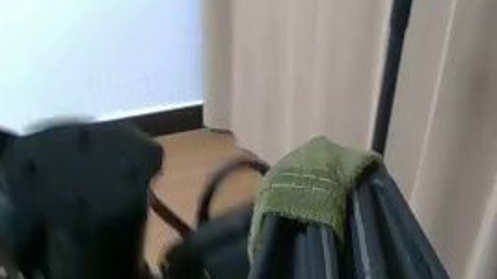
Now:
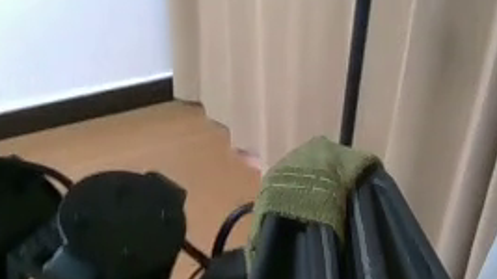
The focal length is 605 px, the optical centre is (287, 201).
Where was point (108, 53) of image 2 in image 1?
[141, 80]
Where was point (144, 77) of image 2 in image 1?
[173, 104]
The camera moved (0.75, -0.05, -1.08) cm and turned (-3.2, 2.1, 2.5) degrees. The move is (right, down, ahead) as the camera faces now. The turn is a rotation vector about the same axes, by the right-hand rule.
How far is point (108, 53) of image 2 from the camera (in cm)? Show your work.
Same point in image 1: (141, 80)
Lens distortion: small
Corrected for the turn = (141, 80) rotated by (3.2, -2.1, -2.5) degrees = (109, 50)
Disparity in y = 50 − 53 = -3 px, too small to triangulate
Depth ≈ 206.5 cm
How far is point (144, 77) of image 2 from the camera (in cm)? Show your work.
Same point in image 1: (173, 104)
Lens distortion: small
Corrected for the turn = (173, 104) rotated by (3.2, -2.1, -2.5) degrees = (144, 74)
Disparity in y = 74 − 77 = -3 px, too small to triangulate
Depth ≈ 215.8 cm
